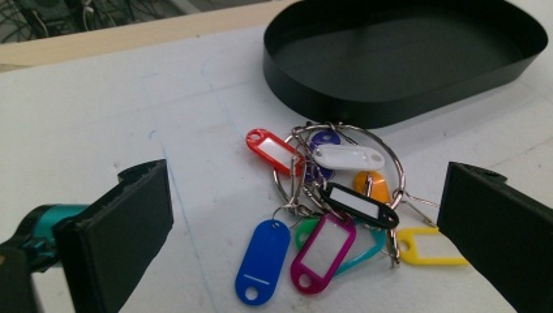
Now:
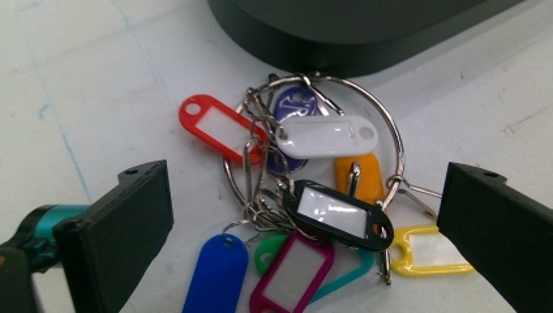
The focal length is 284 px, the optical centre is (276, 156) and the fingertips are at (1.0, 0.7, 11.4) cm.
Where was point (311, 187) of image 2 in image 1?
[338, 187]
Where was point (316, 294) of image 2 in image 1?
[341, 267]
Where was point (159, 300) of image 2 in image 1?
[221, 264]
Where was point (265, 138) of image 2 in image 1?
[304, 158]
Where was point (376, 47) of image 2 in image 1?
[381, 105]
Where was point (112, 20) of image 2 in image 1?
[202, 85]
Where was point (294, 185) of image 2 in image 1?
[326, 185]
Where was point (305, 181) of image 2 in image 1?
[334, 183]
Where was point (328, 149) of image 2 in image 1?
[349, 164]
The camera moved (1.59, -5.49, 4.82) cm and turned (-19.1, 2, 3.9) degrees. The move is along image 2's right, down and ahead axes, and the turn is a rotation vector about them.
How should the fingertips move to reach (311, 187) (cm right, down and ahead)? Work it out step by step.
Same point in image 1: (338, 187)
Lens distortion: small
Corrected for the turn = (338, 187) rotated by (19.1, -2, -3.9) degrees = (328, 87)
Shift in y = 87 − 187 = -100 px
Pixels from centre = 87 − 156 = -69 px
Depth = (focal length × move down − pixels from centre × move ahead) ÷ shift = (284 × (-5.49) − (-69) × 4.82) ÷ (-100) = (-1559.16 − (-332.58)) ÷ (-100) = -1226.58 ÷ (-100) = 12.3 cm
Right of the camera = (x − centre x) × depth ÷ focal length = (311 − 276) × 12.3 ÷ 284 = 1.5 cm
Down from the camera = (y − centre y) × depth ÷ focal length = (187 − 156) × 12.3 ÷ 284 = 1.3 cm
From the fingertips = (right, down, depth) − fingertips = (1.5, 1.3, 12.3) − (1.0, 0.7, 11.4) = (0.5, 0.6, 0.9) cm
Between the fingers? maybe
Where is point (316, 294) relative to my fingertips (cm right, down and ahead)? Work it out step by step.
Same point in image 1: (341, 267)
Lens distortion: small
Corrected for the turn = (341, 267) rotated by (19.1, -2, -3.9) degrees = (330, 163)
Shift in y = 163 − 294 = -131 px
Pixels from centre = 163 − 156 = 7 px
Depth = (focal length × move down − pixels from centre × move ahead) ÷ shift = (284 × (-5.49) − 7 × 4.82) ÷ (-131) = (-1559.16 − 33.74) ÷ (-131) = -1592.9 ÷ (-131) = 12.2 cm
Right of the camera = (x − centre x) × depth ÷ focal length = (316 − 276) × 12.2 ÷ 284 = 1.7 cm
Down from the camera = (y − centre y) × depth ÷ focal length = (294 − 156) × 12.2 ÷ 284 = 5.9 cm
From the fingertips = (right, down, depth) − fingertips = (1.7, 5.9, 12.2) − (1.0, 0.7, 11.4) = (0.7, 5.2, 0.8) cm
Between the fingers? no
